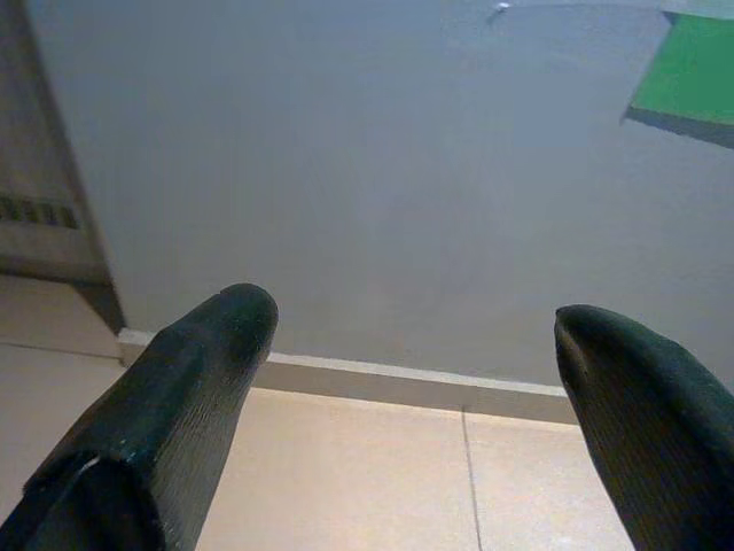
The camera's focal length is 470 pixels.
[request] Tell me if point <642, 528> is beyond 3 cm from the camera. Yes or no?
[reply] yes
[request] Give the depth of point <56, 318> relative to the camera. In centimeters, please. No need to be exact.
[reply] 88 cm
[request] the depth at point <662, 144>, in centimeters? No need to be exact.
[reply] 53 cm
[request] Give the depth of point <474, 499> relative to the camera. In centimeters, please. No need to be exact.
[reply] 81 cm
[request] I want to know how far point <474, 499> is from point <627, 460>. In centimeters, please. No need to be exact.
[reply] 82 cm
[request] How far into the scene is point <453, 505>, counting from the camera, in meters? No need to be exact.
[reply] 0.80 m
